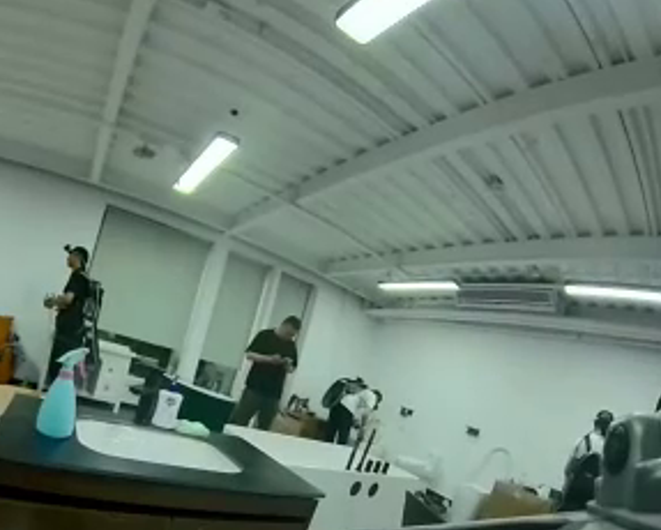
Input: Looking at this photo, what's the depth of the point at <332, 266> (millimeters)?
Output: 5505 mm
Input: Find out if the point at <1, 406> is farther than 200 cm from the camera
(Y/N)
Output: N
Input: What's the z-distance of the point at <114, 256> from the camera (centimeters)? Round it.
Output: 382 cm
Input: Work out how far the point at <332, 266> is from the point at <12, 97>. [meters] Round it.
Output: 4.49 m
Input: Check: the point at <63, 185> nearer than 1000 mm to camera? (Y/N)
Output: N
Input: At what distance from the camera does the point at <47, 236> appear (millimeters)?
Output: 3211 mm
